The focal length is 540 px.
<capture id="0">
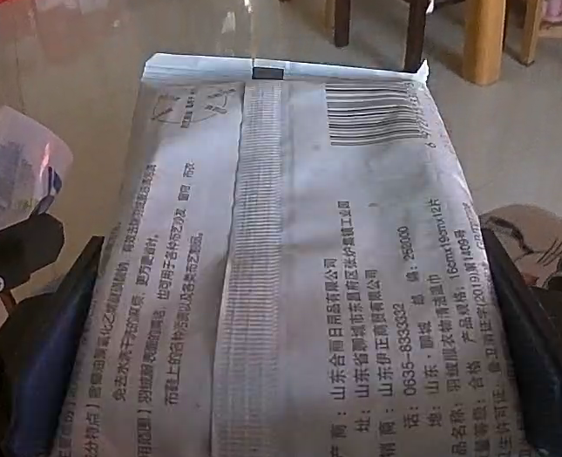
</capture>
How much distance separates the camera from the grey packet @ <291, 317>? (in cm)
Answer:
10.0 cm
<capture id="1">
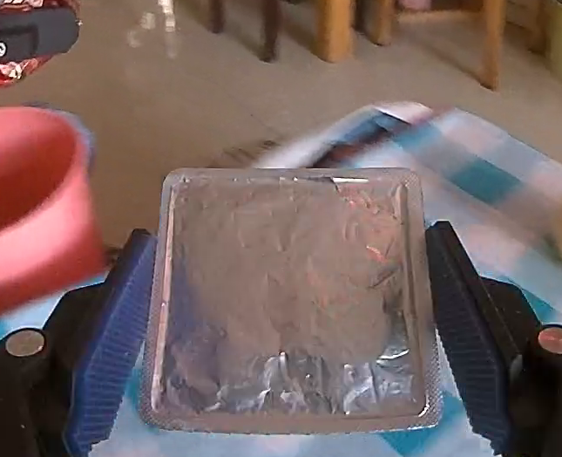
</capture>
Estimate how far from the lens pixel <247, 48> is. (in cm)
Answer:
164.8 cm
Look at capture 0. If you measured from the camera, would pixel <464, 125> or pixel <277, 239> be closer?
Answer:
pixel <277, 239>
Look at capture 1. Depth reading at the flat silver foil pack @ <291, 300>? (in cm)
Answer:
11.4 cm
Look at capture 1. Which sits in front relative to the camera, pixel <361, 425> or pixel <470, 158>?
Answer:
pixel <361, 425>
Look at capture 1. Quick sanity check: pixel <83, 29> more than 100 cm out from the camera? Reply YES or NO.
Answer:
YES
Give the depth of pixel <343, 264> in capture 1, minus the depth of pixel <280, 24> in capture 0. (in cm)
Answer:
-162.2 cm
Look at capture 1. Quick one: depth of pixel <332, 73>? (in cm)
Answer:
151.0 cm
